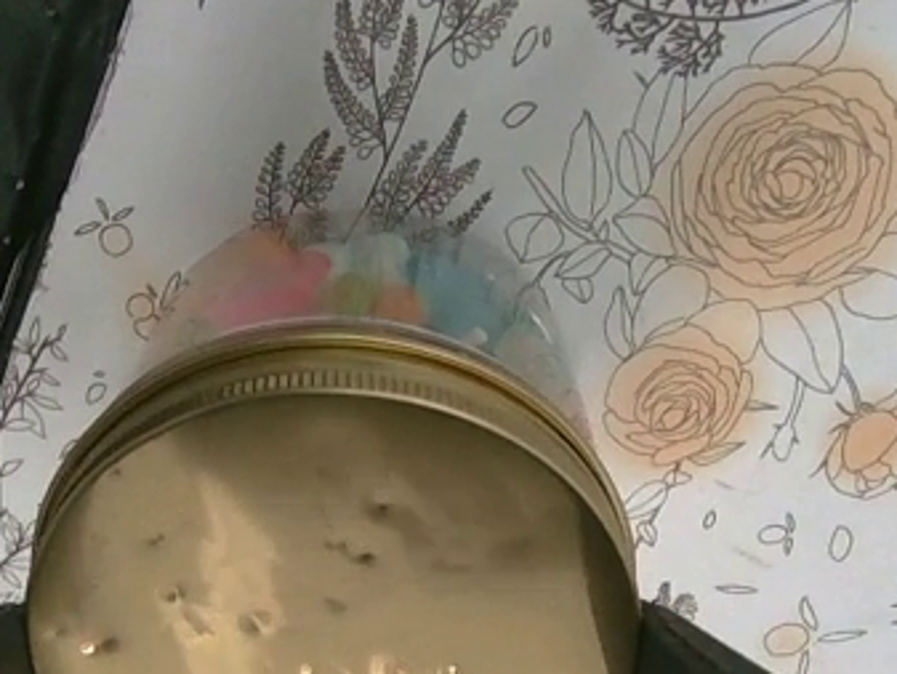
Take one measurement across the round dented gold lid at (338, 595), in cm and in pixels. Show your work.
Real span: about 7.7 cm
Endpoints: (30, 595), (634, 595)
Apparent span = 634 - 30 = 604 px
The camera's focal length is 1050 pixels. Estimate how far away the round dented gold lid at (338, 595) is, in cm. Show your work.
Depth = focal length * real span / apparent span = 1050 * 7.7 / 604 = 13.4 cm
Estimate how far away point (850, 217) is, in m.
0.17
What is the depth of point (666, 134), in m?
0.17
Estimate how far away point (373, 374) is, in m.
0.12
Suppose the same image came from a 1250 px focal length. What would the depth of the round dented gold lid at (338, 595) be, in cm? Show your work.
Depth = focal length * real span / apparent span = 1250 * 7.7 / 604 = 15.9 cm
